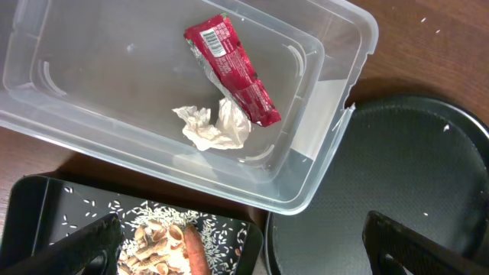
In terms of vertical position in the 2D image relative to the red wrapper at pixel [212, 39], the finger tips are further down.
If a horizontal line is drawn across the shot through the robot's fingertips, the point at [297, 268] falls below it.
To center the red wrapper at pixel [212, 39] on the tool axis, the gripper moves 35 mm left and 50 mm up.
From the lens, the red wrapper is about 270 mm away.
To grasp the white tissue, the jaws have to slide left.
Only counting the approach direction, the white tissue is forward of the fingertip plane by 175 mm.
